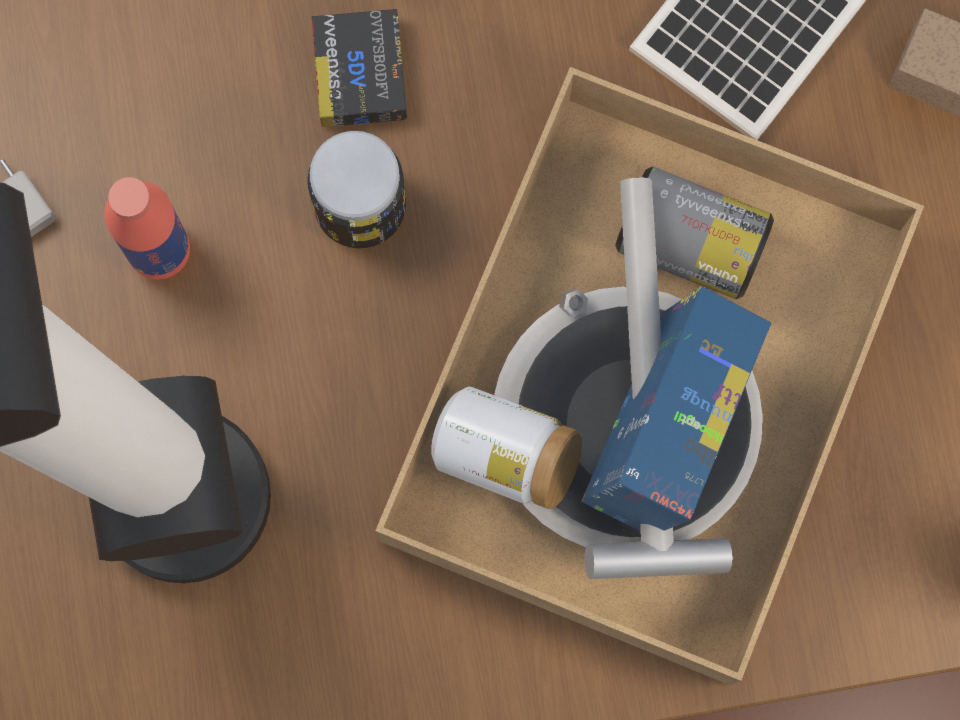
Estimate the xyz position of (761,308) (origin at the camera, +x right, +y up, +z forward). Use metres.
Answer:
(0.228, 0.042, 1.871)

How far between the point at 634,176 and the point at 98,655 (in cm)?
57.9

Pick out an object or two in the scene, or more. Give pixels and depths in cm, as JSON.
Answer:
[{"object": "jar", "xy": [506, 448], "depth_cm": 175.2}, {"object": "can", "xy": [705, 234], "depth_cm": 180.7}]

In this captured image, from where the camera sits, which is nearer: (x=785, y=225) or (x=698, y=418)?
(x=698, y=418)

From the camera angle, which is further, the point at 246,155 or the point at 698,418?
the point at 246,155

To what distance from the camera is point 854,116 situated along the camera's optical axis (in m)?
1.904

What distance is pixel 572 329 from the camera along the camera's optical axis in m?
1.840

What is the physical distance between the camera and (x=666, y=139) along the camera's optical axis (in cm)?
189.7

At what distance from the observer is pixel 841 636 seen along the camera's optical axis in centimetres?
182.6

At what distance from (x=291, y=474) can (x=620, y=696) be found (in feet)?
1.035

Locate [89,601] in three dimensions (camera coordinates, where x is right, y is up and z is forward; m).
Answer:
(-0.310, -0.191, 1.829)

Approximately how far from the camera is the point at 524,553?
6.017 feet

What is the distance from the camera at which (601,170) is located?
1.892m

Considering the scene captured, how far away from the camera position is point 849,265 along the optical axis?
1.878m

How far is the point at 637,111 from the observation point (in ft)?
6.097

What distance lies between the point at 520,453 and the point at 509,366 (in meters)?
0.115

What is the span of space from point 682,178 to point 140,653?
571 mm
